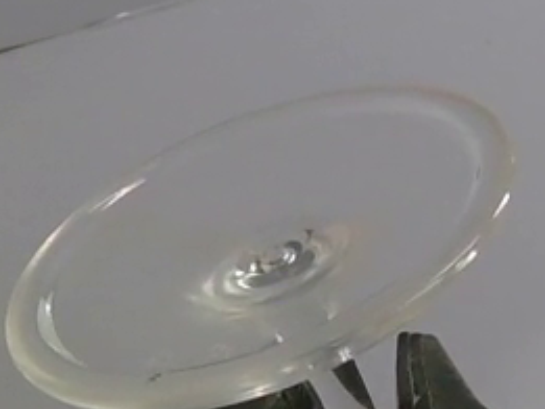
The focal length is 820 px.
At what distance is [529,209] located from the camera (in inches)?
25.97

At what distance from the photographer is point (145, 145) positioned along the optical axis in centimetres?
76.1

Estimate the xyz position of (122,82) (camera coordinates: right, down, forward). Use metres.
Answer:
(-0.134, -0.111, 0.783)

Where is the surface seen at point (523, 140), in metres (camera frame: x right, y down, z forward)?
(0.213, -0.054, 0.677)

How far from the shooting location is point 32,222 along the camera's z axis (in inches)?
30.21

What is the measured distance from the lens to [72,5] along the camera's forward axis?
0.772 m

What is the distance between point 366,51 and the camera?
28.91 inches

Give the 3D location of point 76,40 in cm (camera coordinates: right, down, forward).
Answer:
(-17.9, -15.1, 80.5)

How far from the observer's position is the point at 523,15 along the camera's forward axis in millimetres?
707

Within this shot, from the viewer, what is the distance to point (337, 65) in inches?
29.03

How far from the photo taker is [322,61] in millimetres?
741

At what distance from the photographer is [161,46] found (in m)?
0.783

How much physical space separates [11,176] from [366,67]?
1.101ft
